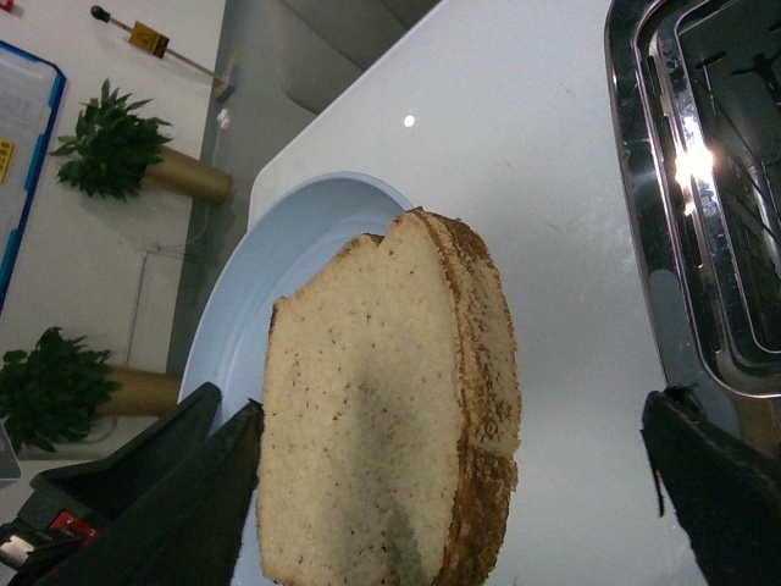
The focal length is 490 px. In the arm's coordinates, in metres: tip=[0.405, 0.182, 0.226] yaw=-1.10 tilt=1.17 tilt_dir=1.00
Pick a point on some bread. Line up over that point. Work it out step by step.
Bread: at (391, 403)
Where the gripper would land: (433, 408)
Error right in the picture ≈ -0.016 m
Error up in the picture ≈ 0.004 m
Picture right, in the arm's axes = (cos(yaw), sin(yaw)) = (cos(-1.10), sin(-1.10)) = (0.454, -0.891)
Picture up, in the arm's axes = (-sin(yaw), cos(yaw)) = (0.891, 0.454)
Move = error right * picture right + error up * picture up = -0.016 * (0.454, -0.891) + 0.004 * (0.891, 0.454) = (-0.004, 0.016) m
New position = tip + move = (0.405, 0.182) + (-0.004, 0.016) = (0.401, 0.198) m
Distance to move = sqrt((-0.004)^2 + 0.016^2) = 0.016 m
Already lined up (within 0.02 m)? 0.016 < 0.02, so yes
